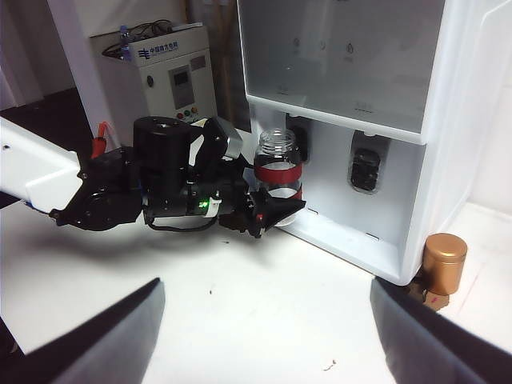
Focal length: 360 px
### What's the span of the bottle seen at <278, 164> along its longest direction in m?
0.087

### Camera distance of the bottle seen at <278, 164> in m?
0.455

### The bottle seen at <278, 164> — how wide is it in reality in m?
0.061

